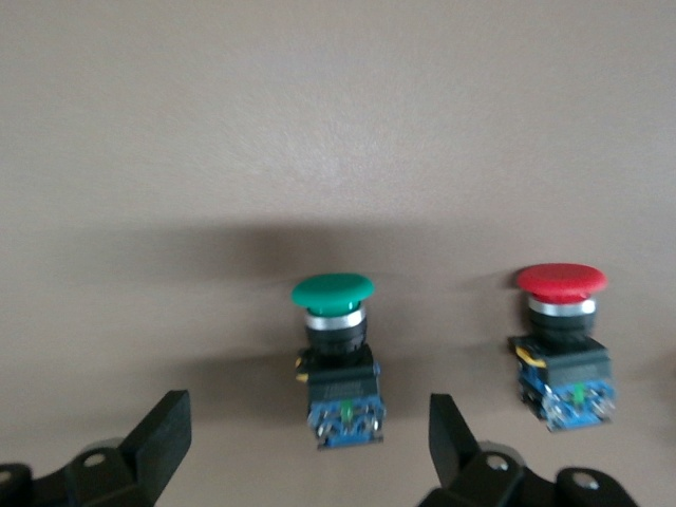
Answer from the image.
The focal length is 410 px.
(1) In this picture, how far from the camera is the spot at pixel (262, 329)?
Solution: ~21.6 cm
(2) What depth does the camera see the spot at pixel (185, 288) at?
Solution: ~21.0 cm
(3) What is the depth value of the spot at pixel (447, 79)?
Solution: ~20.4 cm
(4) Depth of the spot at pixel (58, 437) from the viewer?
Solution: ~21.6 cm
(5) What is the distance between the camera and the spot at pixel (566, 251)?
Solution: ~22.0 cm
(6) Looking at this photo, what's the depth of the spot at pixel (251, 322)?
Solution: ~21.5 cm
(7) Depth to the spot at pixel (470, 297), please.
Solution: ~22.0 cm
